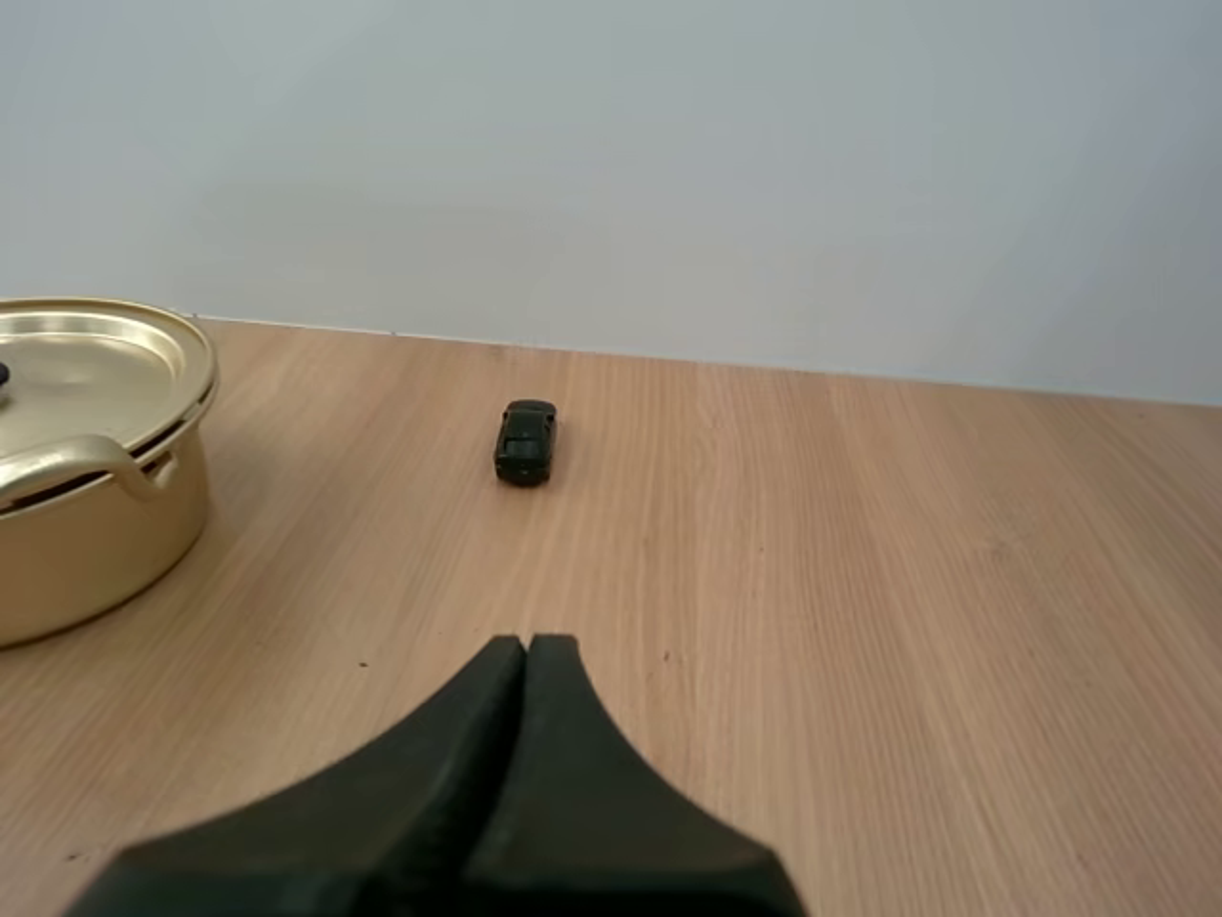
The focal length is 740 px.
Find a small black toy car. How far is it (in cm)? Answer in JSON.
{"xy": [527, 421], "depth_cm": 38.0}
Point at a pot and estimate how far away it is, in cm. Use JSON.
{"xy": [107, 392], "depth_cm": 28.3}
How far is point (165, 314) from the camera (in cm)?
33.0
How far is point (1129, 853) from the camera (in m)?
0.228
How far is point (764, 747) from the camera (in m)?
0.253
